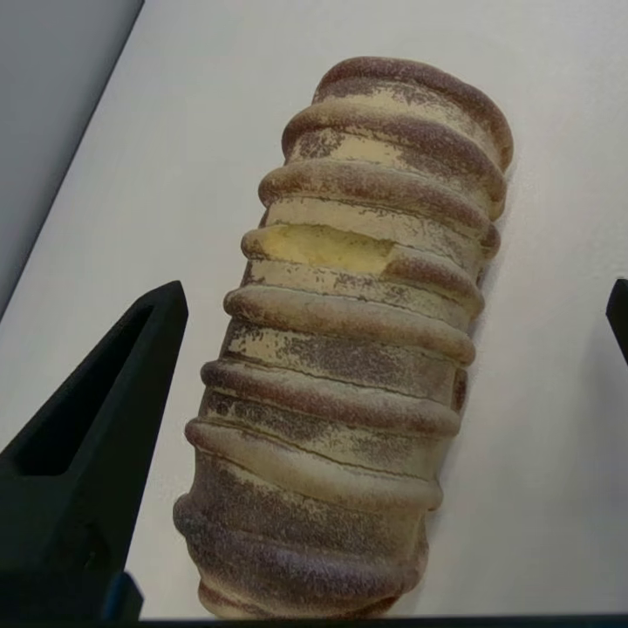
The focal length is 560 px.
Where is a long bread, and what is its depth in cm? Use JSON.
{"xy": [355, 349], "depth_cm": 12.7}
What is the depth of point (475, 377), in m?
0.169
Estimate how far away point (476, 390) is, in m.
0.169
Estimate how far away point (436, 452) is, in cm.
13.9
